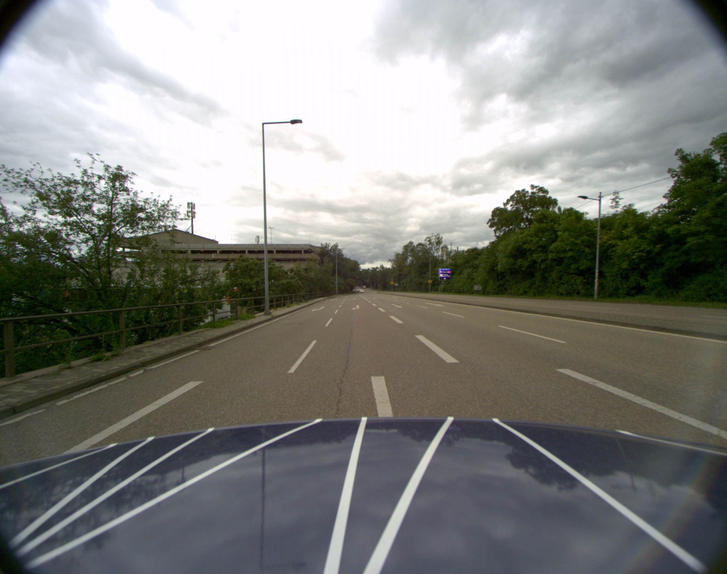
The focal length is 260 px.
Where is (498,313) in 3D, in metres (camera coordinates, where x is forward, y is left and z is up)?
(14.43, -7.57, -1.34)

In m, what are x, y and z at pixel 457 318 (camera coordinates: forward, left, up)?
(12.99, -4.73, -1.47)

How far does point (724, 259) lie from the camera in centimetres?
1368

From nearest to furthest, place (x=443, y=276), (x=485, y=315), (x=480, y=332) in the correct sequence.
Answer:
(x=480, y=332) → (x=485, y=315) → (x=443, y=276)

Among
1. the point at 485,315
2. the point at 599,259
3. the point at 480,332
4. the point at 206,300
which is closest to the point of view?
the point at 480,332

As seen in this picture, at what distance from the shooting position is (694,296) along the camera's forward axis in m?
14.3

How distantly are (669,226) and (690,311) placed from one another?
19.1 ft

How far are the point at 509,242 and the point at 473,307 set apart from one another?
14125 millimetres

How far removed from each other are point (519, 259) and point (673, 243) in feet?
42.7

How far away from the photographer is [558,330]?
29.0 ft

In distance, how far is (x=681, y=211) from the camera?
14686 mm

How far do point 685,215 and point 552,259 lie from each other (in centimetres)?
893

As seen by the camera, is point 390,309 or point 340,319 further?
point 390,309

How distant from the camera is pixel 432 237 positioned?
6476 cm

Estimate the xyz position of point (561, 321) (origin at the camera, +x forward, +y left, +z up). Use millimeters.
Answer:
(10722, -8276, -1321)

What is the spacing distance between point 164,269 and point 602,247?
90.9 feet

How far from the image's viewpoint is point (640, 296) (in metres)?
17.7

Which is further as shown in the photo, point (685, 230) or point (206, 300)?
point (685, 230)

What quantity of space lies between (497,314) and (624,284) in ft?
38.3

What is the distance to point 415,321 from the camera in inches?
489

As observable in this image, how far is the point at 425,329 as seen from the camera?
10.2 meters

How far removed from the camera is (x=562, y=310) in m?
14.5

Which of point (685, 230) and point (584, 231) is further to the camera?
point (584, 231)
